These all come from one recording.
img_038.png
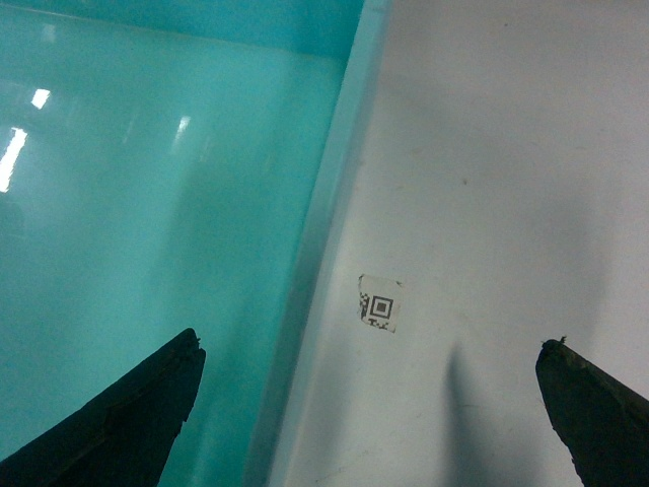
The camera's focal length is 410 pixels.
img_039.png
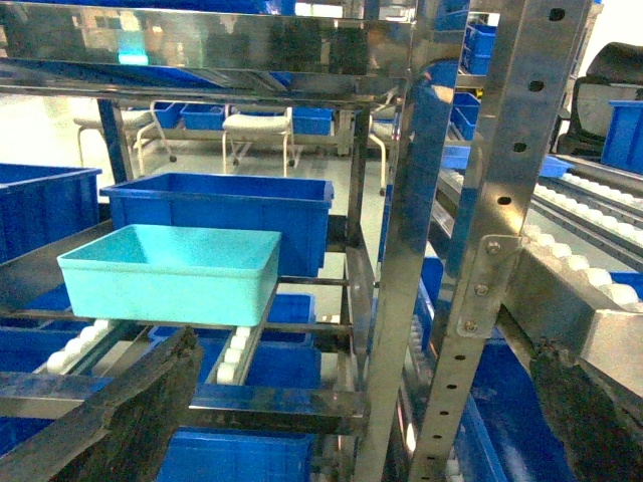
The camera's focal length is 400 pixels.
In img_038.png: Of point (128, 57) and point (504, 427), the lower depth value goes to point (504, 427).
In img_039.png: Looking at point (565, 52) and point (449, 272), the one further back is point (449, 272).
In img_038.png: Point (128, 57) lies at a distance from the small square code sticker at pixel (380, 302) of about 164 mm.
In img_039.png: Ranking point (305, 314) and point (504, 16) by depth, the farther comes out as point (305, 314).
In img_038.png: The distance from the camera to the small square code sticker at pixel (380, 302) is 162 mm.
